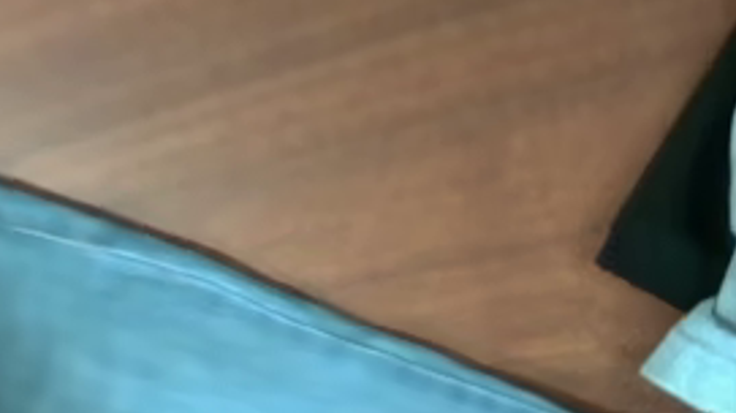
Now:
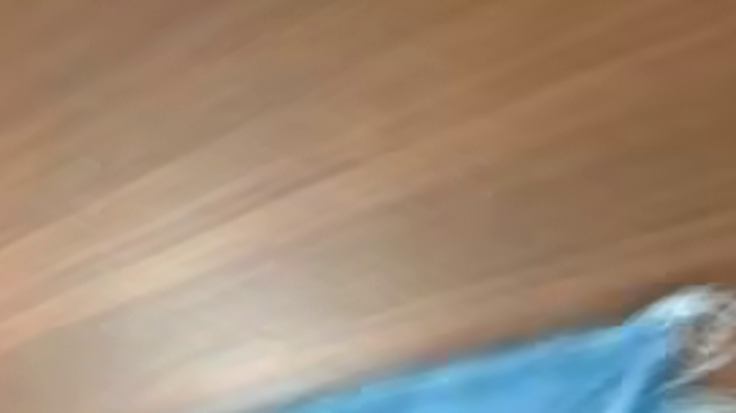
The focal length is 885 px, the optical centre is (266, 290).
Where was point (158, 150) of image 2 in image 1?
out of view
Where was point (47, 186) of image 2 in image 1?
out of view
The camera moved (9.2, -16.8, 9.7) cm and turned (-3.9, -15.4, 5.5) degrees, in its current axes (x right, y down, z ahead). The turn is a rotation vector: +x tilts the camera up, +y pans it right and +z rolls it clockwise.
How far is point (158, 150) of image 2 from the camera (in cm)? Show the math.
Same point in image 1: out of view, so can't triangulate
Estimated depth ≈ 28.9 cm
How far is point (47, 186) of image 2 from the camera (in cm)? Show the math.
Same point in image 1: out of view, so can't triangulate
Estimated depth ≈ 31.9 cm
